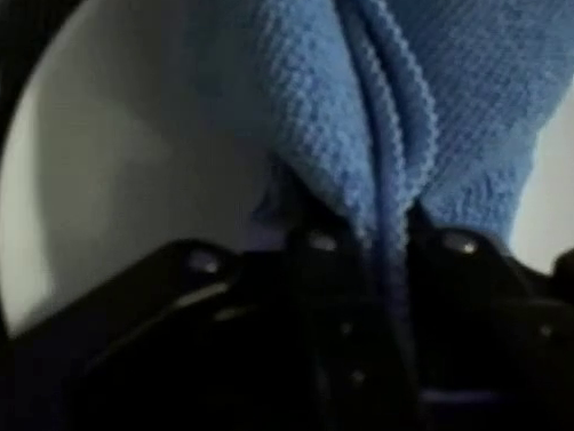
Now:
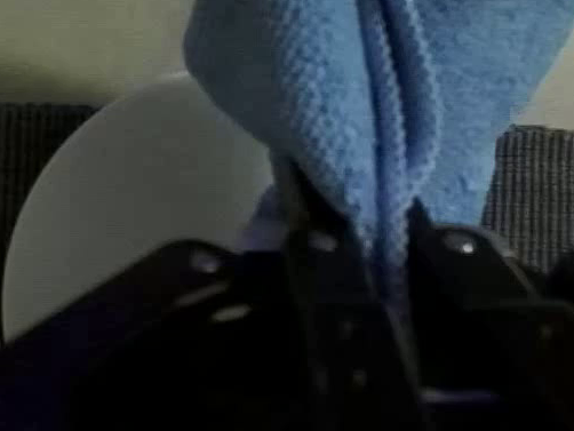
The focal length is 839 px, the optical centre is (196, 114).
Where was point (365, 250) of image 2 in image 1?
on the gripper
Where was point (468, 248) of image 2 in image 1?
on the gripper
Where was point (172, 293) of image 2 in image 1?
on the gripper
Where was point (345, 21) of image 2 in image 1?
moved
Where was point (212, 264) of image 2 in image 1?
on the gripper
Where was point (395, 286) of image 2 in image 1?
on the gripper
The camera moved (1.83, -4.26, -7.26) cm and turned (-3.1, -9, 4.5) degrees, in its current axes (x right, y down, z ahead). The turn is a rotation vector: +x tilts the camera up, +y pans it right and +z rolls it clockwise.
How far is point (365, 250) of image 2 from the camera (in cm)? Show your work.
Match in image 1: it moves with the camera, so can't triangulate
Estimated depth ~ 13.1 cm
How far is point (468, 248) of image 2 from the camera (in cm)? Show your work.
Match in image 1: it moves with the camera, so can't triangulate
Estimated depth ~ 12.6 cm
